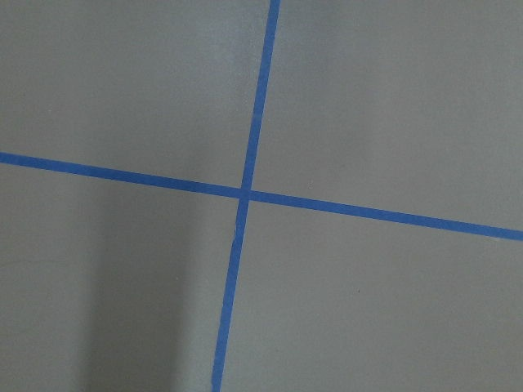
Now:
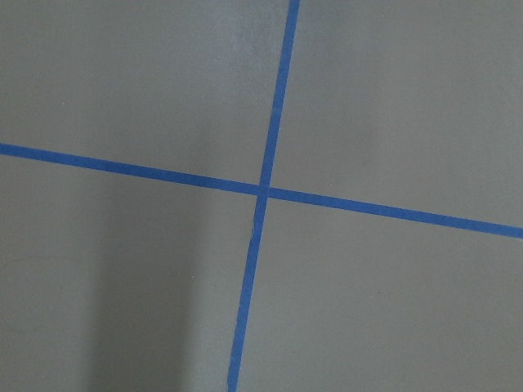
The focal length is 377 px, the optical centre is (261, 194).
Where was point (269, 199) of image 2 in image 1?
[250, 202]
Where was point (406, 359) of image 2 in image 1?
[386, 356]
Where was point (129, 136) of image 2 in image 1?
[114, 142]
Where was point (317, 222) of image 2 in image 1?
[298, 224]
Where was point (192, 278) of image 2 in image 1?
[176, 279]
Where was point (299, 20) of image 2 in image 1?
[278, 30]
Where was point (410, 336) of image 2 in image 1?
[389, 333]
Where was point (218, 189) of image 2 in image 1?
[201, 192]
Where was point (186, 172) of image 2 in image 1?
[170, 177]
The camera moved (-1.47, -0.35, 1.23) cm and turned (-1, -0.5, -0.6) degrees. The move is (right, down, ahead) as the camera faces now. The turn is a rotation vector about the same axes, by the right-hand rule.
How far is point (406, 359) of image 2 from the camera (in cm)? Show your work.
Match in image 1: (386, 356)
Lens distortion: small
Without the rotation = (386, 356) rotated by (1, 0.5, 0.6) degrees = (387, 350)
Parallax in x = 387 - 406 = -19 px
Pixels from centre = 387 - 261 = 126 px
Depth = (focal length * move right - pixels from centre * move ahead) / parallax = (377 * (-1.47) - 126 * 1.23) / (-19) = (-554.19 - 154.98) / (-19) = -709.17 / (-19) = 37.3 cm
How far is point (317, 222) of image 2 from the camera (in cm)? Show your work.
Match in image 1: (298, 224)
Lens distortion: small
Without the rotation = (298, 224) rotated by (1, 0.5, 0.6) degrees = (301, 218)
Parallax in x = 301 - 317 = -16 px
Pixels from centre = 301 - 261 = 40 px
Depth = (focal length * move right - pixels from centre * move ahead) / parallax = (377 * (-1.47) - 40 * 1.23) / (-16) = (-554.19 - 49.2) / (-16) = -603.39 / (-16) = 37.7 cm
